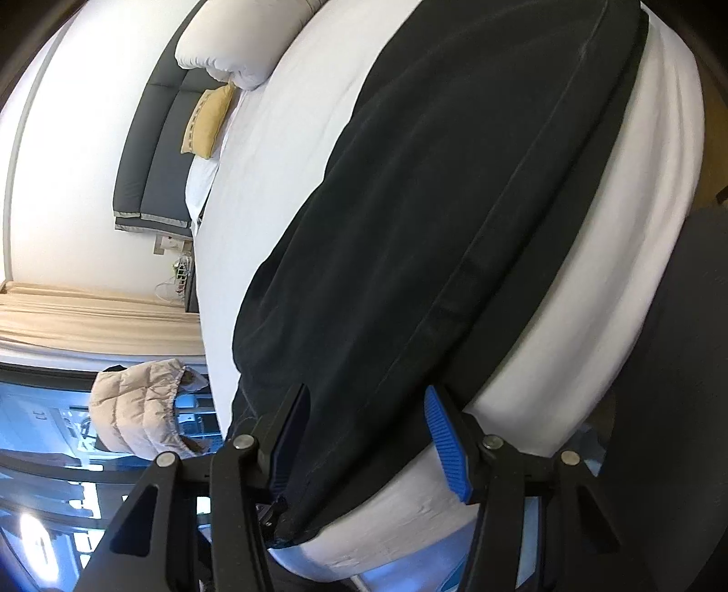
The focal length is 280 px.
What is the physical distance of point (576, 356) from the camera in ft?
0.247

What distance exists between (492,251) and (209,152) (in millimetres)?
1561

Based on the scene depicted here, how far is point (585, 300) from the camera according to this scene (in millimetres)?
72

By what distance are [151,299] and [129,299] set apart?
0.195m

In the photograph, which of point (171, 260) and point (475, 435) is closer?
point (475, 435)

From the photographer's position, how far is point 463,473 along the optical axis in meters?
0.065

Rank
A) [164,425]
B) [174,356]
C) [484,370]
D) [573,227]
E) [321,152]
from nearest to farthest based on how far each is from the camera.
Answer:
[573,227] → [484,370] → [321,152] → [164,425] → [174,356]

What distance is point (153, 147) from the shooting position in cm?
121.7

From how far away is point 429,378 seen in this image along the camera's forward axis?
0.377 feet

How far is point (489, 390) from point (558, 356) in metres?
0.030

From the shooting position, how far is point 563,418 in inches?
3.07

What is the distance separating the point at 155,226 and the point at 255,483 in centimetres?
220.1

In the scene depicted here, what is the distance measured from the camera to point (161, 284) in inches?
73.45

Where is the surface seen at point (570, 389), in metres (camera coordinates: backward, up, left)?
(-0.077, -0.025, -0.072)

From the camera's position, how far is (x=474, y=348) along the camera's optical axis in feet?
0.326

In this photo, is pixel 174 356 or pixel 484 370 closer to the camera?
pixel 484 370

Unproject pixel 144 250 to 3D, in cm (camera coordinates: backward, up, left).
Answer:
(-164.9, 52.4, 174.8)
